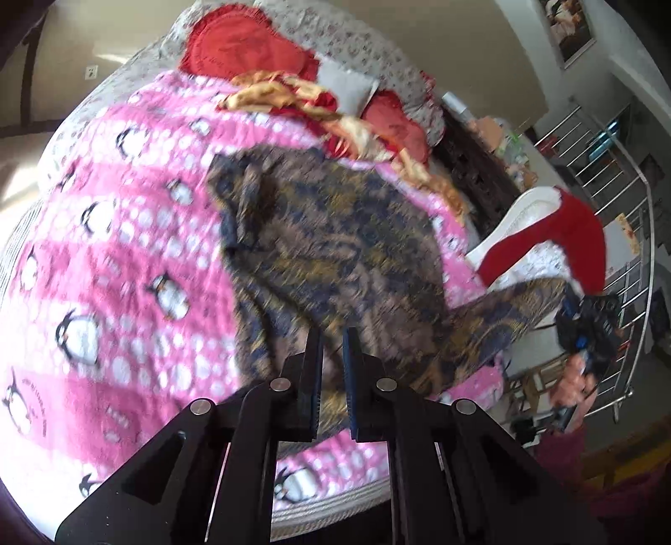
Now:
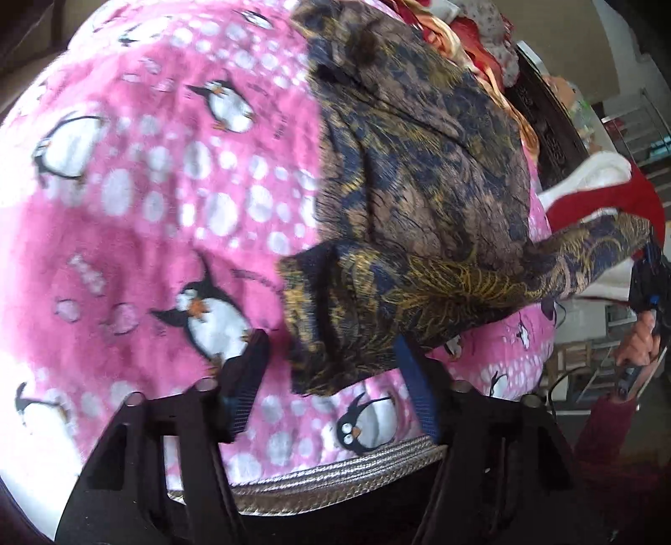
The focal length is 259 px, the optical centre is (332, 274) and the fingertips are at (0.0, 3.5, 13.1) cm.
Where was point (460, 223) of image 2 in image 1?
[356, 337]
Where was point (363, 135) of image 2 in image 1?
[263, 298]
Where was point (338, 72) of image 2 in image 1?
[241, 246]
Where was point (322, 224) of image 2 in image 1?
[241, 373]
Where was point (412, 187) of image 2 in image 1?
[306, 326]
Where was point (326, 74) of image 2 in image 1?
[233, 250]
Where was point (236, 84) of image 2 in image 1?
[172, 275]
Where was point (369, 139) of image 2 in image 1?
[267, 300]
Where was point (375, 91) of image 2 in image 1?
[274, 248]
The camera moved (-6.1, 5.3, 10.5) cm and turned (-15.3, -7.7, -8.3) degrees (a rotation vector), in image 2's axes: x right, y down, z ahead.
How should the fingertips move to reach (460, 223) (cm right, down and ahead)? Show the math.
In image 1: (356, 337)
Lens distortion: too large to triangulate
Depth by eye ≈ 24.6 cm
Right of the camera ≈ 13.6 cm
Down from the camera ≈ -5.4 cm
From the fingertips = (right, down, depth) − fingertips = (13.6, -5.4, 24.6) − (0.0, 3.5, 13.1) = (13.6, -8.9, 11.5) cm
Would closing now pinch that exact spot? no
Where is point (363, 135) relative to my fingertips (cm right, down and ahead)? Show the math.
In image 1: (263, 298)
Lens distortion: too large to triangulate
Depth by eye ≈ 18.0 cm
Right of the camera ≈ 2.5 cm
Down from the camera ≈ -10.9 cm
From the fingertips = (right, down, depth) − fingertips = (2.5, -10.9, 18.0) − (0.0, 3.5, 13.1) = (2.5, -14.4, 4.9) cm
Would closing now pinch that exact spot? no
